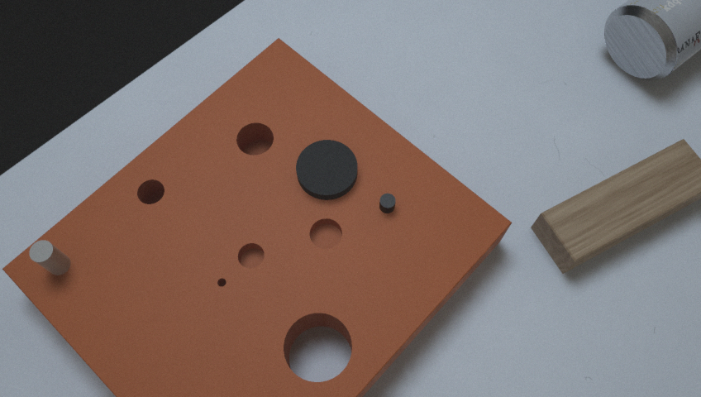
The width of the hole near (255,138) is 2.2 cm.
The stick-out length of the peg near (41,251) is 2.2 cm.
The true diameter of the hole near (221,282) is 0.5 cm.
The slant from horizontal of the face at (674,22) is 20 deg.
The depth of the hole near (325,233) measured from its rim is 0.8 cm.
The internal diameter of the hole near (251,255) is 1.4 cm.
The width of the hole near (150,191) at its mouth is 1.5 cm.
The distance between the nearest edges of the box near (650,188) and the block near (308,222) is 2.1 cm.
